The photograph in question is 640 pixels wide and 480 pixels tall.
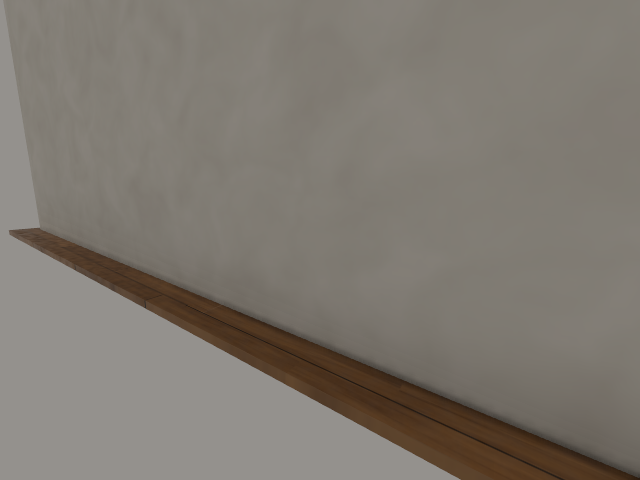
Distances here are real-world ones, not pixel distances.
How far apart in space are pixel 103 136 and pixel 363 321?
219.5 centimetres

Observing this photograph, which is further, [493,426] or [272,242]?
[272,242]

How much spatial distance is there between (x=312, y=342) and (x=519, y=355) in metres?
0.744

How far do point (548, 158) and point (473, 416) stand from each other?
2.558 ft

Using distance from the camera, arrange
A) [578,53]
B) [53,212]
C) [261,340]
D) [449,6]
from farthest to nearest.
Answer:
[53,212], [261,340], [449,6], [578,53]

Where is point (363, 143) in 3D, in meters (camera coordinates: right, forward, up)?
(0.150, 0.956, 0.332)

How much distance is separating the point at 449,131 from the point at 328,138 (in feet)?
1.350

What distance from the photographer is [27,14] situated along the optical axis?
2379 millimetres

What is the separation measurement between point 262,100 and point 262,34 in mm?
245

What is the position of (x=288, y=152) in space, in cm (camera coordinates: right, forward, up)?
(-12.8, 113.1, 35.6)

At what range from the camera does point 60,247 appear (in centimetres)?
244.9

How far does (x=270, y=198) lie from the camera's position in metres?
1.220

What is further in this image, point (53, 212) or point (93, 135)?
point (53, 212)

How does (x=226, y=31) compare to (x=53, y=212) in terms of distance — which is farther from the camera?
(x=53, y=212)

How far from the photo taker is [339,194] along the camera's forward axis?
1.036 meters

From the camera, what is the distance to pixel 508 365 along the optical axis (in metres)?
0.821

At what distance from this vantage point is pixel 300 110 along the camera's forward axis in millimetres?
1071

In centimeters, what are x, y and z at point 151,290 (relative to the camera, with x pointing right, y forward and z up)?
(-100.7, 166.0, -30.2)

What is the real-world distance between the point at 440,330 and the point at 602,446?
0.464 m

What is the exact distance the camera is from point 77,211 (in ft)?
8.017

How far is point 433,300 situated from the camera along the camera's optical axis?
90.9cm

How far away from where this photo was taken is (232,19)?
3.883 feet

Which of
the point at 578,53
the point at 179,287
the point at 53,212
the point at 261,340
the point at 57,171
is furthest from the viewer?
the point at 53,212
